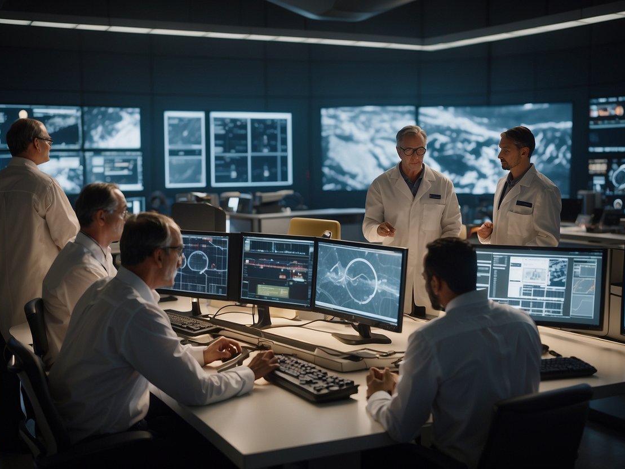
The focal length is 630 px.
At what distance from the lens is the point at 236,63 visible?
31.3 ft

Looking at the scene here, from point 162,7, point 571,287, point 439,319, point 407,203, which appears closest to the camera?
point 439,319

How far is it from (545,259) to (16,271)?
2.60 meters

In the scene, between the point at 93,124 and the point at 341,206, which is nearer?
the point at 93,124

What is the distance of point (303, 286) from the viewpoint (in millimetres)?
2736

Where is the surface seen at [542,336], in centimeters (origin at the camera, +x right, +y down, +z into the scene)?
(101, 45, 281)

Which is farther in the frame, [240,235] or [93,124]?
[93,124]

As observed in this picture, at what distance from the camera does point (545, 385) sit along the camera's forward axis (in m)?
2.13

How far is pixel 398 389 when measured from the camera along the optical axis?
1792 mm

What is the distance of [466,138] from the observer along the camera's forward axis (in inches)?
388

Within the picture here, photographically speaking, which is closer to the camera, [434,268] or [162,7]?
[434,268]

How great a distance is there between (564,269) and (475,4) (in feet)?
25.3

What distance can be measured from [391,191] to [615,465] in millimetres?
1841

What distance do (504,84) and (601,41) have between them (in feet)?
4.86

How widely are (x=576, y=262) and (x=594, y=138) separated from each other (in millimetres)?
7093

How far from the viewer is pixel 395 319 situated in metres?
2.38

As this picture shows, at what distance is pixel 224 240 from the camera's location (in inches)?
116

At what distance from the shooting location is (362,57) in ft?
33.3

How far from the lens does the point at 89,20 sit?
6903 millimetres

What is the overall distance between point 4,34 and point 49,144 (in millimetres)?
5406

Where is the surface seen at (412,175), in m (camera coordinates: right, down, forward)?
(0.59, -0.35, 3.72)

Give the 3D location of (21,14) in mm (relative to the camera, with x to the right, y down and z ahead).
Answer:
(-3144, -2369, 6769)

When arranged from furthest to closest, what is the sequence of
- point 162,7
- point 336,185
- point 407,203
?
point 336,185 → point 162,7 → point 407,203
